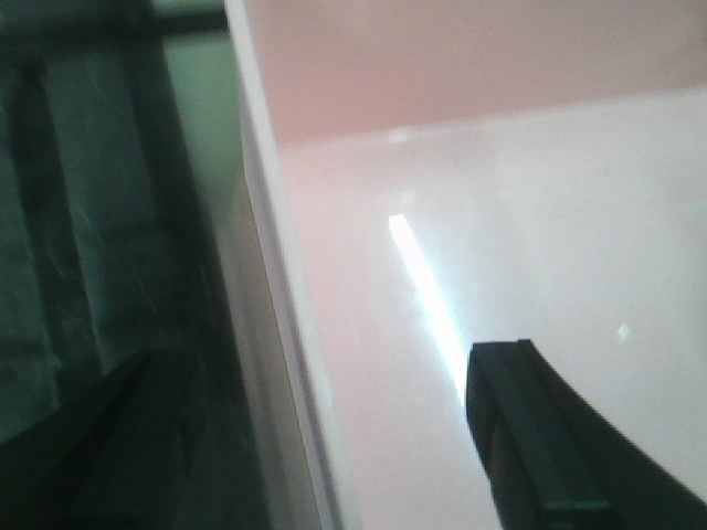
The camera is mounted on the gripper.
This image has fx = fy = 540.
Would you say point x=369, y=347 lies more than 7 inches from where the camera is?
yes
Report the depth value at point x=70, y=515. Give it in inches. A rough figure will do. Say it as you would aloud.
three inches
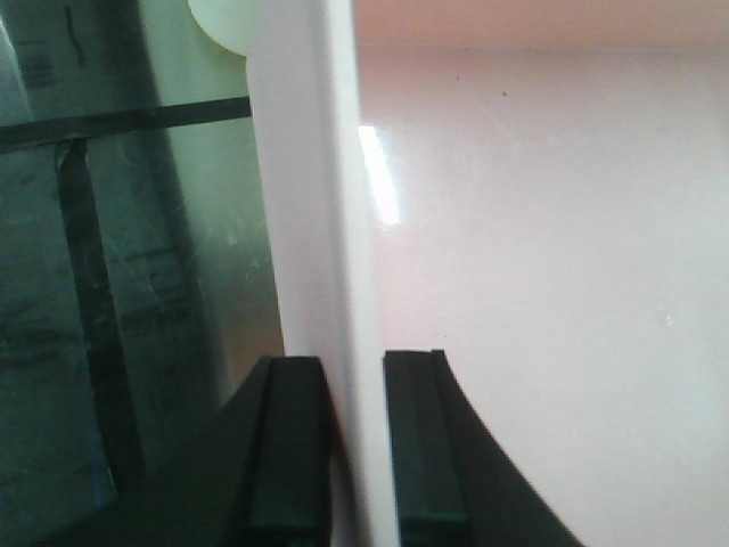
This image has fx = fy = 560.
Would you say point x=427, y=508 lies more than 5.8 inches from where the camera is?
no
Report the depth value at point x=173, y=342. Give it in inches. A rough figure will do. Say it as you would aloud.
eleven inches
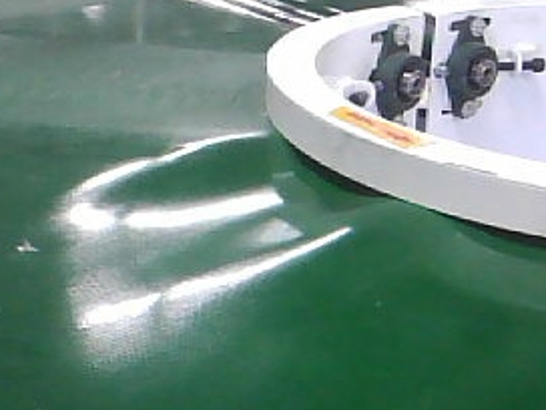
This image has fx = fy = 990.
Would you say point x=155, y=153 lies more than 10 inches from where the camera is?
yes
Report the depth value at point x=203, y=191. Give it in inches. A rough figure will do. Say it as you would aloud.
twenty-five inches
